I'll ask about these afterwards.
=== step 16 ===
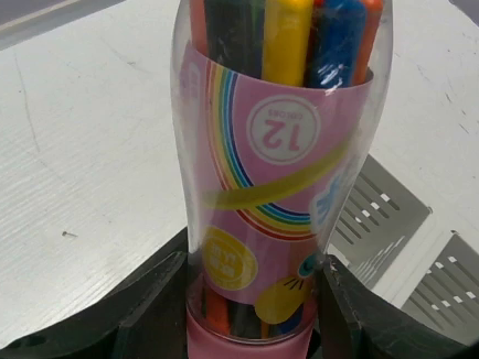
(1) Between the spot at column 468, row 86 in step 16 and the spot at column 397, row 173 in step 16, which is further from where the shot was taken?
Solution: That would be the spot at column 468, row 86 in step 16.
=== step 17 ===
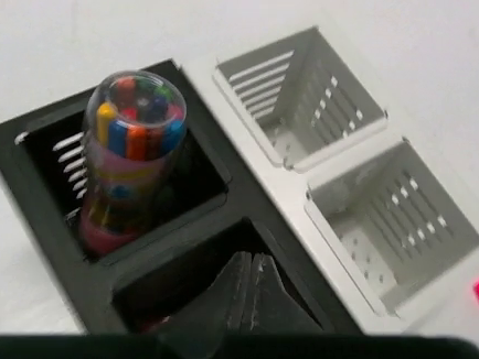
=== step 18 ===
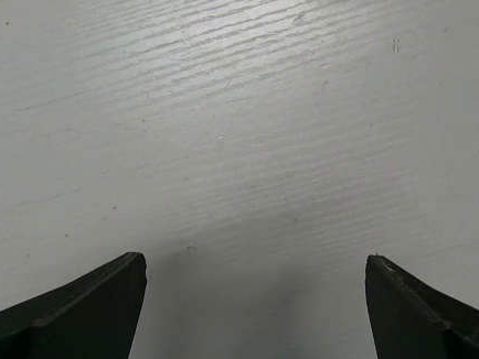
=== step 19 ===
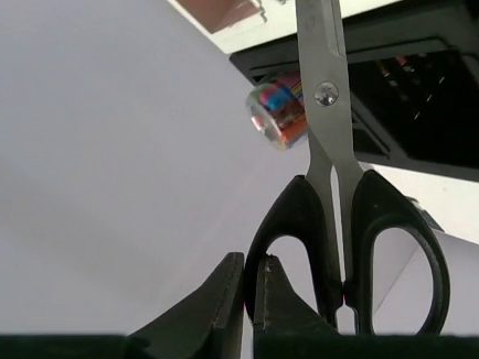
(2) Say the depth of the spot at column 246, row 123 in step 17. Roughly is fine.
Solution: Approximately 24 cm.
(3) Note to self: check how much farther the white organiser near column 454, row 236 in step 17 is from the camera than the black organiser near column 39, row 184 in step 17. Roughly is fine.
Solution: Around 4 cm deeper.
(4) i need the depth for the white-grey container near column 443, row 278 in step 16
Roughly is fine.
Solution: Estimated at 28 cm.
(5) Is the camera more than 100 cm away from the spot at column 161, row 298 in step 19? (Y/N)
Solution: N
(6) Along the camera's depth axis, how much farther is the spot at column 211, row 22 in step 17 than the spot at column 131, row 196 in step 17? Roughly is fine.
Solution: Roughly 21 cm farther from the camera.
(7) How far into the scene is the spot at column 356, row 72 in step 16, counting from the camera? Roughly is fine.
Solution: 8 cm, roughly.
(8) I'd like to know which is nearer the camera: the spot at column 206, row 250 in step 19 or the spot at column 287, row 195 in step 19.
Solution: Closer: the spot at column 287, row 195 in step 19
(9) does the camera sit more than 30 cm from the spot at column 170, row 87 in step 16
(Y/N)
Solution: Y
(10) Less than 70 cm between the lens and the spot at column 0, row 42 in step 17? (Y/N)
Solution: Y
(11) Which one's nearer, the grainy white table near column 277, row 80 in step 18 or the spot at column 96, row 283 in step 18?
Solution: The spot at column 96, row 283 in step 18 is nearer.
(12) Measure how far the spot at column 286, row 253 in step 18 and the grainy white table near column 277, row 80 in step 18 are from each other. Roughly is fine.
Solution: Somewhere around 9 cm.
